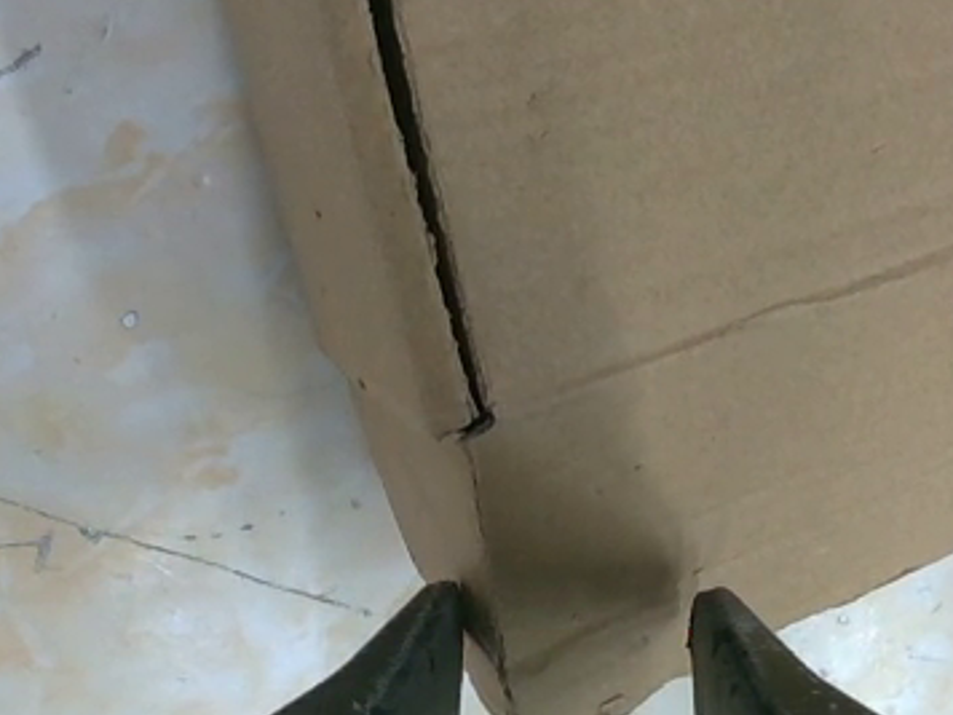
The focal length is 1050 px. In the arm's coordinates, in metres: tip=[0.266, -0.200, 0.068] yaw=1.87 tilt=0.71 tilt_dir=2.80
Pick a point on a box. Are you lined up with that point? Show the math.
Box: at (774, 210)
Going straight down, the gripper lands at: (590, 615)
Offset right in the image: about 0.021 m
Offset up in the image: about 0.056 m
Image right, in the arm's axes = (cos(yaw), sin(yaw)) = (cos(1.87), sin(1.87)) = (-0.295, 0.956)
Image up, in the arm's axes = (-sin(yaw), cos(yaw)) = (-0.956, -0.295)
Move = offset right * image right + offset up * image up = 0.021 * (-0.295, 0.956) + 0.056 * (-0.956, -0.295) = (-0.060, 0.004) m
Goal = tip + move = (0.266, -0.200) + (-0.060, 0.004) = (0.206, -0.196) m
Distance to move = sqrt((-0.060)^2 + 0.004^2) = 0.060 m
Lined up (within 0.02 m)? 0.060 >= 0.02, so no
